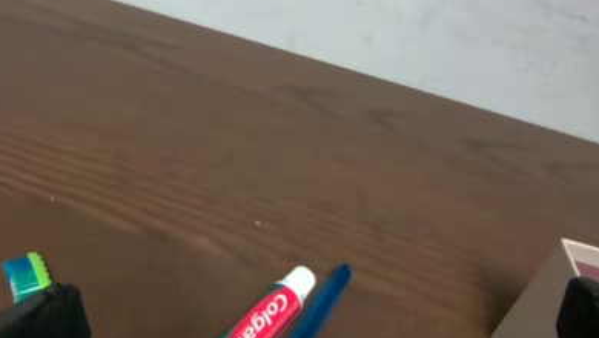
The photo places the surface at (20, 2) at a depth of 54.6 centimeters.
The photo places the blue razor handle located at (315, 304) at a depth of 30.5 centimeters.
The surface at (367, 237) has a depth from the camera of 38.0 centimeters.
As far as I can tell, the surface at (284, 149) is 44.5 centimeters from the camera.
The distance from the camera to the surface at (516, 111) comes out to 61.9 centimeters.
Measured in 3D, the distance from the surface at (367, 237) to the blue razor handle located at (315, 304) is 9.0 centimeters.
